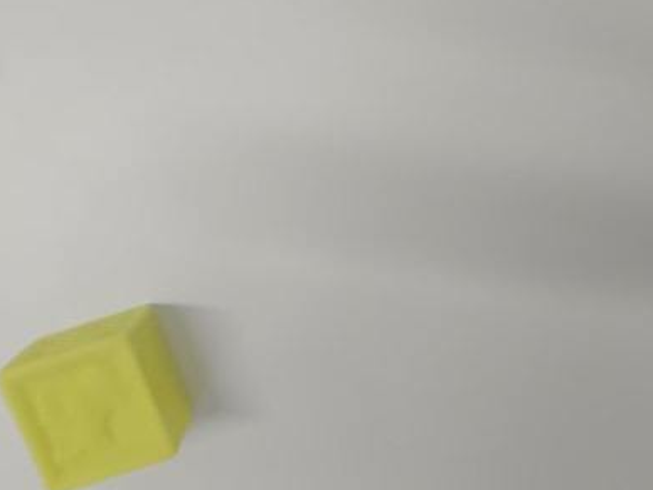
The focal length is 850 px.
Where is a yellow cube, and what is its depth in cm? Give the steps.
Location: (96, 398)
Edges: (18, 427), (179, 373)
Size in the image = sqrt((179 - 18)^2 + (427 - 373)^2) = 170 px
Physical size: about 7.1 cm
Distance from the camera = focal length * physical size / size in the image = 850 * 7.1 / 170 = 35.5 cm
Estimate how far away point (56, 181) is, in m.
0.357
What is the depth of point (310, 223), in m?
0.364
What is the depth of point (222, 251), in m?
0.366
